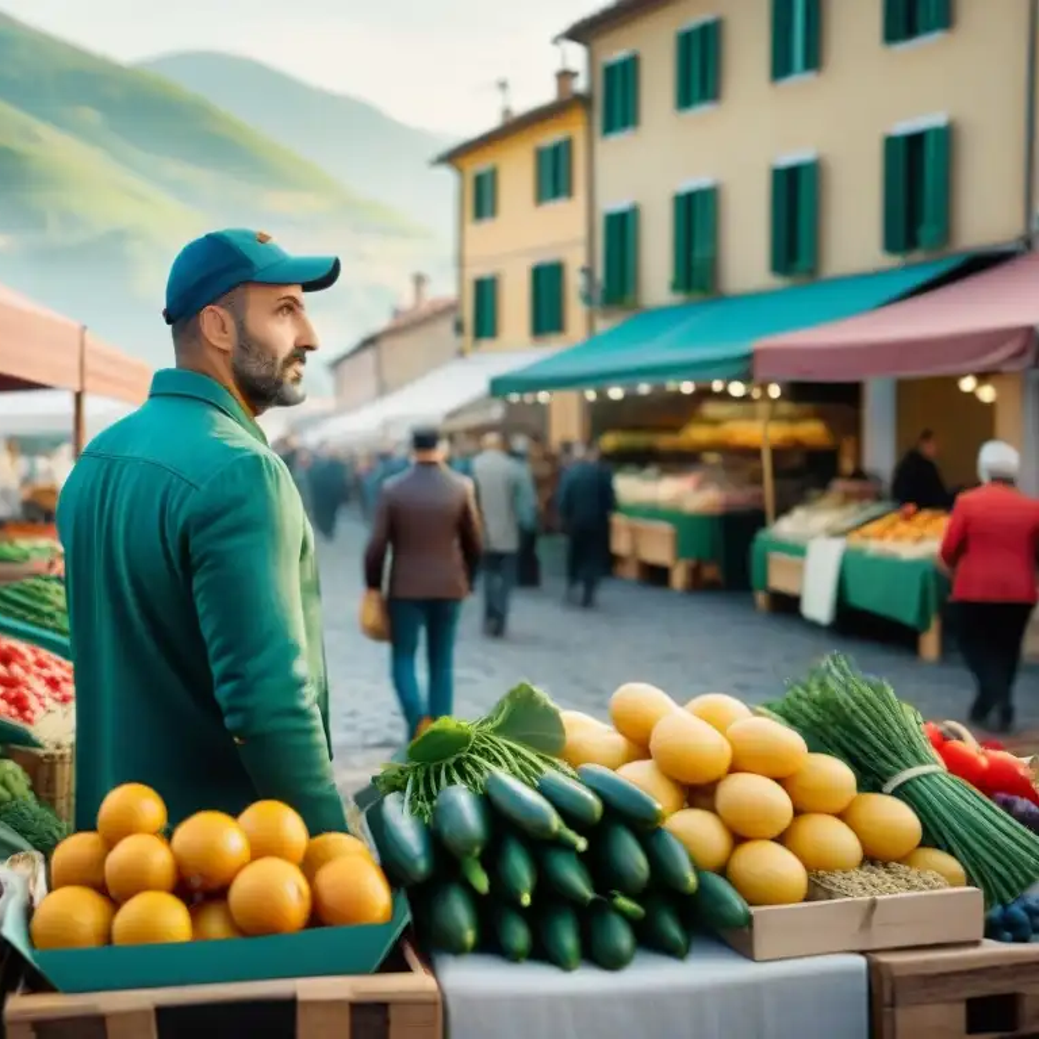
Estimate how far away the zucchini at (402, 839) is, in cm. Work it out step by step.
Endpoints: (388, 793), (418, 885)
Physical span ≈ 18.2 cm
Apparent span = √((418 − 388)² + (885 − 793)²) = 97 px
Focal length ≈ 1320 px
Distance from the camera = focal length × physical span ÷ apparent span = 1320 × 18.2 ÷ 97 = 247.7 cm
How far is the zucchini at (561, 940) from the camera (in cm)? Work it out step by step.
Endpoints: (556, 902), (565, 970)
Physical span ≈ 12.6 cm
Apparent span = √((565 − 556)² + (970 − 902)²) = 69 px
Distance from the camera = focal length × physical span ÷ apparent span = 1320 × 12.6 ÷ 69 = 241.0 cm
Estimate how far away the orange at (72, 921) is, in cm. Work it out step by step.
Endpoints: (32, 917), (113, 917)
Physical span ≈ 13.9 cm
Apparent span = 113 − 32 = 81 px
Distance from the camera = focal length × physical span ÷ apparent span = 1320 × 13.9 ÷ 81 = 226.5 cm
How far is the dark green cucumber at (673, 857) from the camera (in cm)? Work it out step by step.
Endpoints: (655, 828), (687, 896)
Physical span ≈ 14.4 cm
Apparent span = √((687 − 655)² + (896 − 828)²) = 75 px
Distance from the camera = focal length × physical span ÷ apparent span = 1320 × 14.4 ÷ 75 = 253.4 cm
